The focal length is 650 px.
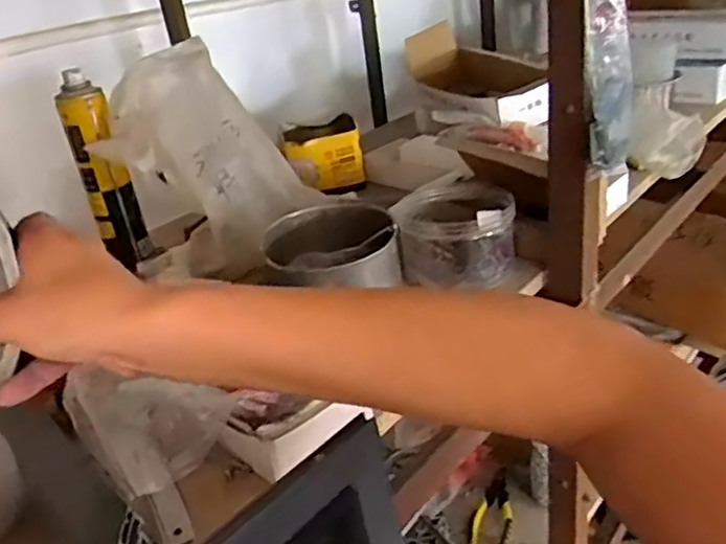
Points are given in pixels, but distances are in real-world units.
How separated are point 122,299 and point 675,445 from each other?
25.7 centimetres

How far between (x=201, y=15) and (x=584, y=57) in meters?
0.913

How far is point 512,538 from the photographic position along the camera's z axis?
0.920 m

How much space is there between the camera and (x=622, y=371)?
0.289 metres

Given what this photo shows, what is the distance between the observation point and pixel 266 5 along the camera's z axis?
1.203 metres

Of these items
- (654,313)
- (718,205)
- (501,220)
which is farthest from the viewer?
(654,313)

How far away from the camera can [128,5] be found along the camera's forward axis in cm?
98.7

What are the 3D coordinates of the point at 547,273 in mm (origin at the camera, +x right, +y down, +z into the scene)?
(193, 2, 679)

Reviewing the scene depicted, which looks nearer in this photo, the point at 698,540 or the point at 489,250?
the point at 698,540

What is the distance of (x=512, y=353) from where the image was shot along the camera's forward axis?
0.972ft

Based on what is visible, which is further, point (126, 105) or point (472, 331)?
point (126, 105)

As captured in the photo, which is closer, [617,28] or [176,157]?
[617,28]

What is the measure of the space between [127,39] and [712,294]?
102.5cm

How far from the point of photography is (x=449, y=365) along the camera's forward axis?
1.012 feet

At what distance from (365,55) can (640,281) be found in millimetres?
672

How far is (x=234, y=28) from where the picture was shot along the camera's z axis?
4.039 ft

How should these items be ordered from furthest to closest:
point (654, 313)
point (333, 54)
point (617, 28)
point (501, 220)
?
point (333, 54), point (654, 313), point (501, 220), point (617, 28)

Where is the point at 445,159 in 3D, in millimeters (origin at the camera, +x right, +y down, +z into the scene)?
(106, -145, 837)

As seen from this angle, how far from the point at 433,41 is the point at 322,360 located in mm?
930

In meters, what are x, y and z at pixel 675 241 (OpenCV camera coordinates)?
(0.523, -0.052, 1.089)

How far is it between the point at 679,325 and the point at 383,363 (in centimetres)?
102.2

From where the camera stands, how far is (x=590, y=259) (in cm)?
62.6

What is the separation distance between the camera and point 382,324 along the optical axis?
1.000 ft
